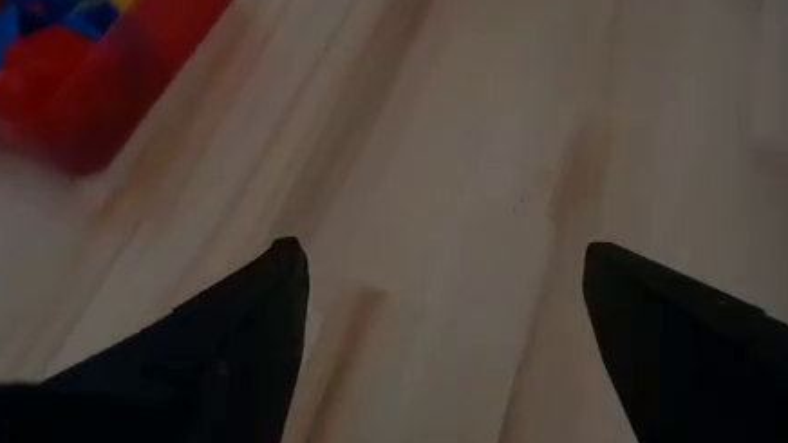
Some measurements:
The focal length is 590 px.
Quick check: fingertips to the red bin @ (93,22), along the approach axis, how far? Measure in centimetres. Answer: 22.7 cm.
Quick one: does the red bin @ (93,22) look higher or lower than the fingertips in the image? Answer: Higher.
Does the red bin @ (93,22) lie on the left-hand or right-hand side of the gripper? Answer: Left.
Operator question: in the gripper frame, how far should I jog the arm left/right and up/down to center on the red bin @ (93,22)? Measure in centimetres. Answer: 17.9 cm left, 2.4 cm up.
